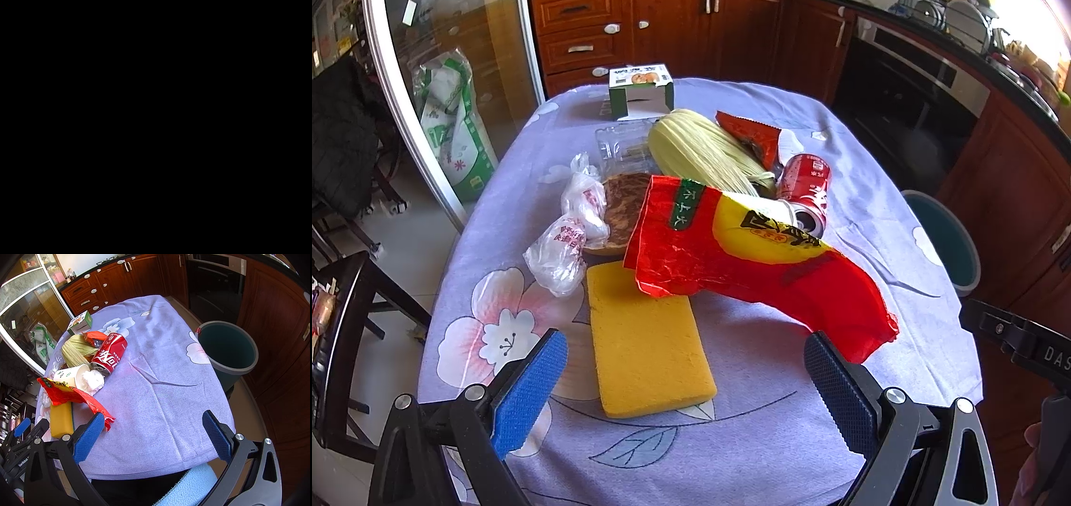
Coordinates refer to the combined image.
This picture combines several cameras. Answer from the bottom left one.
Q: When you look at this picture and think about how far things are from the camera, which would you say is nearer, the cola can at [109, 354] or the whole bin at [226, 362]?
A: the cola can
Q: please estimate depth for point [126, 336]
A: 0.332 m
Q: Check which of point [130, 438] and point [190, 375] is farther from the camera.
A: point [190, 375]
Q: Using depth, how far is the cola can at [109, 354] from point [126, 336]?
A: 0.117 m
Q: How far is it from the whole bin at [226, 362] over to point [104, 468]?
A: 0.614 m
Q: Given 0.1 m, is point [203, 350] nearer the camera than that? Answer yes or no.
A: no
